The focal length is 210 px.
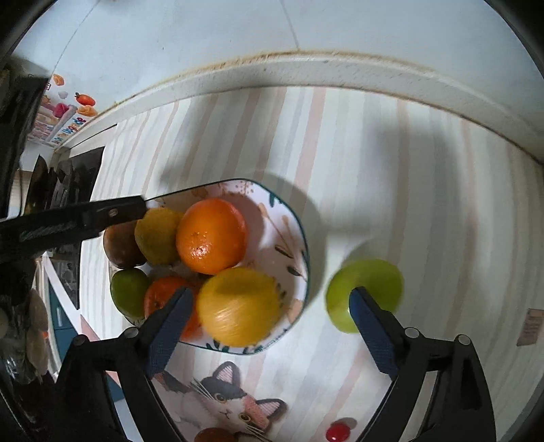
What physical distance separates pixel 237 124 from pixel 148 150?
0.165 metres

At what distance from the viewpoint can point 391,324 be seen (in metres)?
0.072

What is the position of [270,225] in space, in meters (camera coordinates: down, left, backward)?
(-0.004, 0.000, -0.182)

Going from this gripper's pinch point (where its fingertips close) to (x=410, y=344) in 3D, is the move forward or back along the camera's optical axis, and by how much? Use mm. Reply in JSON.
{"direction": "back", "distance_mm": 71}

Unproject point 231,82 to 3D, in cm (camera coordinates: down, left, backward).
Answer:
(-19.4, 5.1, -22.1)

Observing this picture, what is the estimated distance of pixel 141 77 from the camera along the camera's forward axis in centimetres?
21.6

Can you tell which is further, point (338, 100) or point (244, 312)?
point (338, 100)

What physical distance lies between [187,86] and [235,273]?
273 millimetres

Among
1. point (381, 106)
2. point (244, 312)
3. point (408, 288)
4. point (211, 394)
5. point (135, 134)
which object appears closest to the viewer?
point (244, 312)

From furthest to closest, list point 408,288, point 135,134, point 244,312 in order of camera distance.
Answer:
point 135,134, point 408,288, point 244,312

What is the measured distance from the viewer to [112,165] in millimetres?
318

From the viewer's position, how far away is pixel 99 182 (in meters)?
0.330

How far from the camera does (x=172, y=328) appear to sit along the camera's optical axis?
3.28 inches

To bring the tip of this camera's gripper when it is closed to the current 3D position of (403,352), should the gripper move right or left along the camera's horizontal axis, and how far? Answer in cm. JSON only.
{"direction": "right", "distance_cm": 5.0}

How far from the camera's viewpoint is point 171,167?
0.828ft

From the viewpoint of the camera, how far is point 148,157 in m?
0.275

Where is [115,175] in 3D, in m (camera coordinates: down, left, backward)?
(-0.104, 0.292, -0.307)

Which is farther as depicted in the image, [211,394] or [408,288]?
[211,394]

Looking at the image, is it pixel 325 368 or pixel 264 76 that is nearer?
pixel 325 368

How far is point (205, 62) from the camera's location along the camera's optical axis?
0.643 ft

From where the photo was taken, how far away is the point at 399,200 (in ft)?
0.530

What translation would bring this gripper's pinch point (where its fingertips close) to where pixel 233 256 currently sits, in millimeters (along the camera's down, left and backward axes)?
(-17, 30, -31)

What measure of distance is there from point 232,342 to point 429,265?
175 millimetres

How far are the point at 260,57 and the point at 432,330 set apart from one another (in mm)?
333

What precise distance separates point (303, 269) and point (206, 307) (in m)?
0.076

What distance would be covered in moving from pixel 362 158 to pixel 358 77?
9.7 cm

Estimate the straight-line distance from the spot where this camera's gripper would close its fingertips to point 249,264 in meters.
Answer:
0.065
